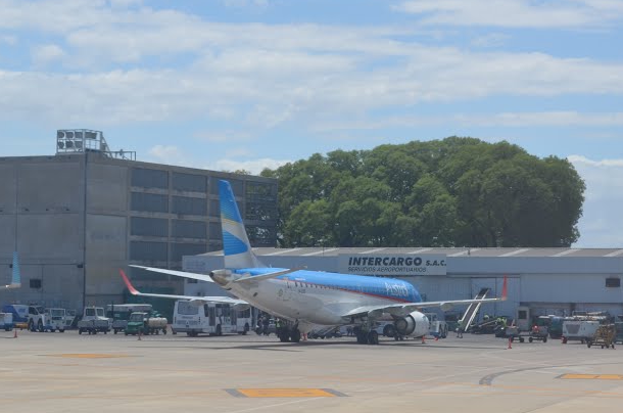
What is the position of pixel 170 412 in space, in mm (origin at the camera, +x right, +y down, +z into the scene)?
(-3295, 4807, 28167)

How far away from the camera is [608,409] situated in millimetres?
29857

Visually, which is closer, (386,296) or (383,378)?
(383,378)

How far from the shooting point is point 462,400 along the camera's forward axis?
32.3 m

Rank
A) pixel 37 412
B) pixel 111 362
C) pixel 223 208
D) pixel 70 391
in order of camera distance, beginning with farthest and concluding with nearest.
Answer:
pixel 223 208, pixel 111 362, pixel 70 391, pixel 37 412

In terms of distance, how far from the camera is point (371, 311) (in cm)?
7425

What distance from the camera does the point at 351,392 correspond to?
34.5 m

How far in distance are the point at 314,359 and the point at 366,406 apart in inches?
857

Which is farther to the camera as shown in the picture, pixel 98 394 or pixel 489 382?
pixel 489 382

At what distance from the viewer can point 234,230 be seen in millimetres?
66309

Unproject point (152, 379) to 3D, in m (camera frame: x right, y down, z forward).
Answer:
(-5.04, 5.50, 38.33)

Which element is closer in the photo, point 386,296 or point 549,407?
point 549,407

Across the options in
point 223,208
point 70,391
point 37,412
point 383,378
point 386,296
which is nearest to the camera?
point 37,412

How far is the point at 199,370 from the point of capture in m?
43.1

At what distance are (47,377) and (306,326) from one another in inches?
1396

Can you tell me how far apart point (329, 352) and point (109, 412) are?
32080 millimetres

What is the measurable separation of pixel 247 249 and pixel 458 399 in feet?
115

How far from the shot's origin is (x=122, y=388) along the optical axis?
3471cm

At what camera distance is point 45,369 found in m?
43.2

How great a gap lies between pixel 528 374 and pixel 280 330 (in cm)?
2952

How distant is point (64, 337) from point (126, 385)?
43379mm

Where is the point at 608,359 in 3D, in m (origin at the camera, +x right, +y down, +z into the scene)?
(13.83, 7.13, 55.05)

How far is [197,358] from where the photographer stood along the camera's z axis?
5146 centimetres
